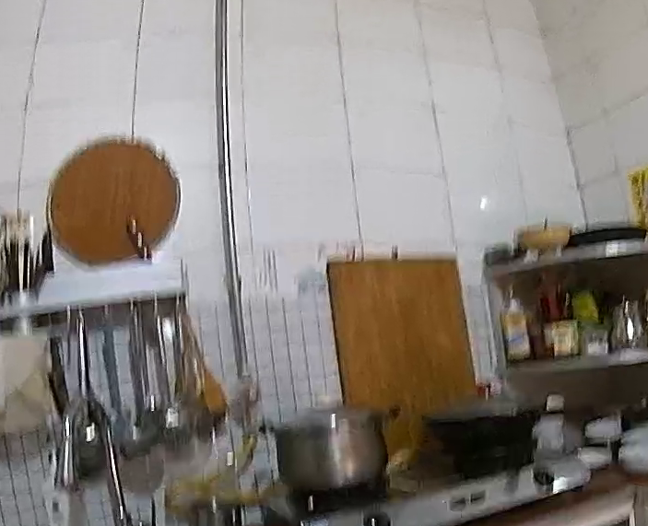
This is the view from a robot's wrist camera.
Quick check: how far is pixel (x=147, y=134) from pixel (x=583, y=181)? Measure in m.

roughly 1.57 m

Tell me how far into the scene pixel (x=229, y=247) sits, measured from the camera. Measure in m.

roughly 1.55 m

What distance separates pixel (x=353, y=298) from the camera? Measure in m.

roughly 1.62 m

